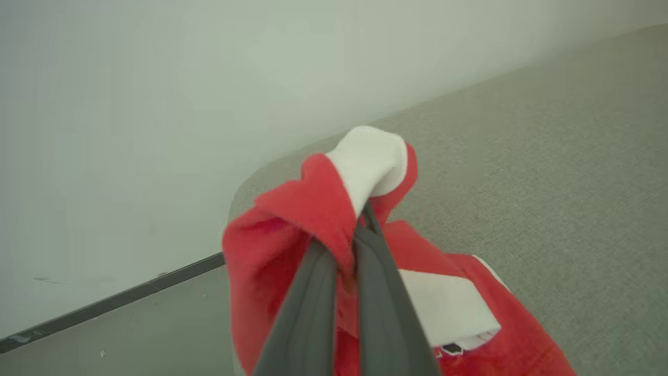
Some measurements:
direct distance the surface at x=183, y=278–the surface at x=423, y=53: 70.8 cm.
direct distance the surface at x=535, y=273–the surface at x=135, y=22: 48.5 cm.
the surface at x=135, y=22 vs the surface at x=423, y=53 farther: The surface at x=423, y=53.
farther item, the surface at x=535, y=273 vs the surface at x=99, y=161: The surface at x=99, y=161.
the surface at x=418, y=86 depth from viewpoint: 49.6 cm.
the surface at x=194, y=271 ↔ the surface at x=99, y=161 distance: 32.2 cm.
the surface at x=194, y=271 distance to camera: 62.1 cm.
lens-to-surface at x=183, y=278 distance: 61.5 cm.
